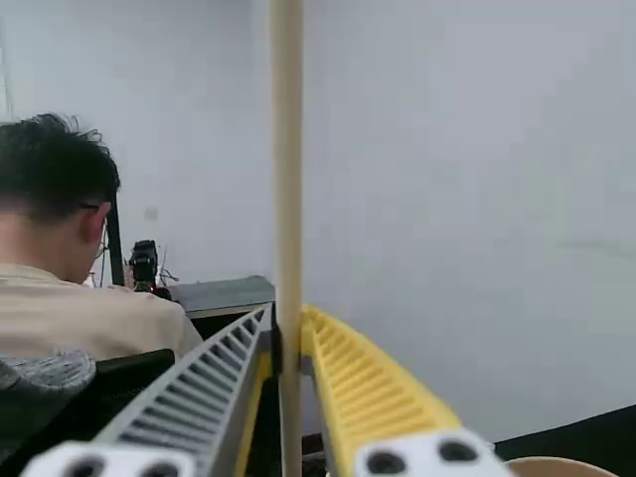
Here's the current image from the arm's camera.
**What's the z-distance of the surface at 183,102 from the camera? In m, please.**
The camera is 1.79 meters from the surface at 183,102.

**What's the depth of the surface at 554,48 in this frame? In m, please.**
Estimated at 0.68 meters.

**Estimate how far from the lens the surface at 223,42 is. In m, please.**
Estimated at 1.80 meters.

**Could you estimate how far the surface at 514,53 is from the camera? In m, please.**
0.74 meters or so.

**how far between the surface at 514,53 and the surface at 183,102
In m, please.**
The distance is about 1.38 meters.

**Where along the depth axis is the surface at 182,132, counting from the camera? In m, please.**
Approximately 1.80 meters.

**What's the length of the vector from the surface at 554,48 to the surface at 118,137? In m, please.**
~1.57 meters

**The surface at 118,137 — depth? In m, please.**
Close to 1.77 meters.

